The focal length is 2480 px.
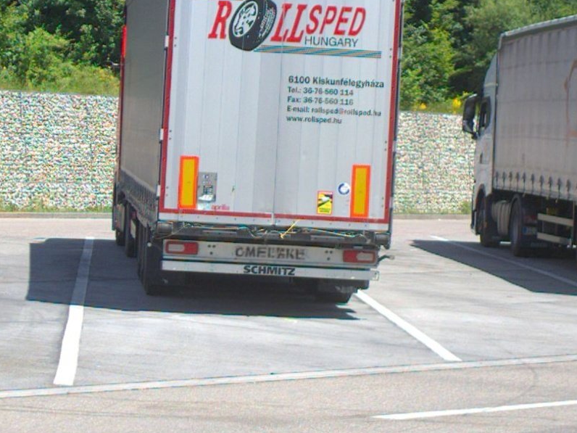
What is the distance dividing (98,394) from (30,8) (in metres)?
40.0

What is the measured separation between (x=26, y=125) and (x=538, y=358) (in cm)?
3185

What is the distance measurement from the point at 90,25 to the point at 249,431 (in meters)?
44.8

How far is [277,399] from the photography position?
59.4 feet

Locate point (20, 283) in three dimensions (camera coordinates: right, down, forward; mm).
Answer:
(-3247, 804, 30008)

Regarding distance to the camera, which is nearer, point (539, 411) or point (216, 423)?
point (216, 423)

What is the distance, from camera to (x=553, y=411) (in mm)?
17457

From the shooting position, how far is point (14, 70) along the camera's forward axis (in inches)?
2255

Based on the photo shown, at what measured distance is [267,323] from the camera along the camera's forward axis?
1025 inches

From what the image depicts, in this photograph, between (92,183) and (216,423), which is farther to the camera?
(92,183)

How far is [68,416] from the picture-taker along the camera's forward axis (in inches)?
642

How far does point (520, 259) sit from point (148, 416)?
25.0m

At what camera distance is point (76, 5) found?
60.4 metres

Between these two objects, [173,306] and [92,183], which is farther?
[92,183]

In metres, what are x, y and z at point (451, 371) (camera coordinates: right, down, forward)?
(1.40, 1.33, 21.63)

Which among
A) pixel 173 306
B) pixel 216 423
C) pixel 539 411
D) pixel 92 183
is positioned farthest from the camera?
pixel 92 183

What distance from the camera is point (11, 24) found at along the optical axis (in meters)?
57.1

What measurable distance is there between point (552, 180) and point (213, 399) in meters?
24.3

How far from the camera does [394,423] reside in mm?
16145

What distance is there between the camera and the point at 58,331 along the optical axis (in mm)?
23473

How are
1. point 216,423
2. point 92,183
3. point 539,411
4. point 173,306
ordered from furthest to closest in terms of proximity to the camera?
1. point 92,183
2. point 173,306
3. point 539,411
4. point 216,423

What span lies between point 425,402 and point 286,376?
104 inches

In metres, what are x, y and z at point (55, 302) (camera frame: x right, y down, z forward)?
(-2.56, 0.94, 27.23)
